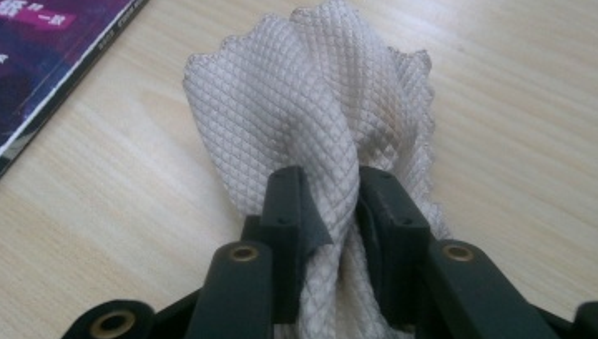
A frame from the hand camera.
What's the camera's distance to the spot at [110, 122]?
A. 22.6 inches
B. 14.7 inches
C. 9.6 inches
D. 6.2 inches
D

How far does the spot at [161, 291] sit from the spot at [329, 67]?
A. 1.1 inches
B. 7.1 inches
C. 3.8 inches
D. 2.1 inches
C

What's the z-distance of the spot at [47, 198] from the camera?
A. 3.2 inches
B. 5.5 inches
B

